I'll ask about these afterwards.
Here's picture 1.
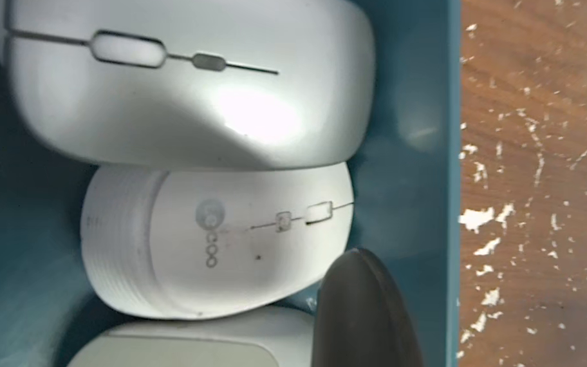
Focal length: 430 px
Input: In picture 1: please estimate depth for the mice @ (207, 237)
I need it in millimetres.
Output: 139 mm.
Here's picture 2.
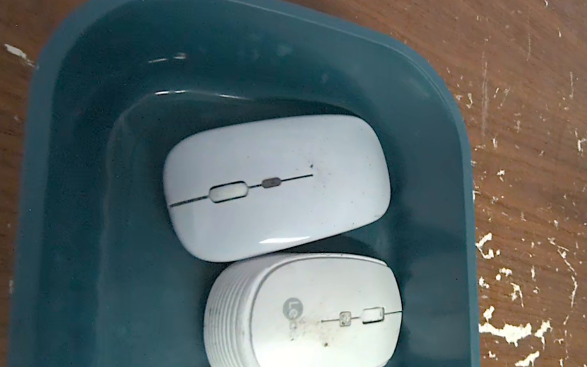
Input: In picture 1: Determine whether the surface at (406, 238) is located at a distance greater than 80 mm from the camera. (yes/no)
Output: yes
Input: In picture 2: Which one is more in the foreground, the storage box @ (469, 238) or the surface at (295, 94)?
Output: The storage box @ (469, 238) is nearer.
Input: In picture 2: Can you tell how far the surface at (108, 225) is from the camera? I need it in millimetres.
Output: Roughly 203 mm.
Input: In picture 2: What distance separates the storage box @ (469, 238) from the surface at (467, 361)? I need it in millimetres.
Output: Straight line: 53 mm.
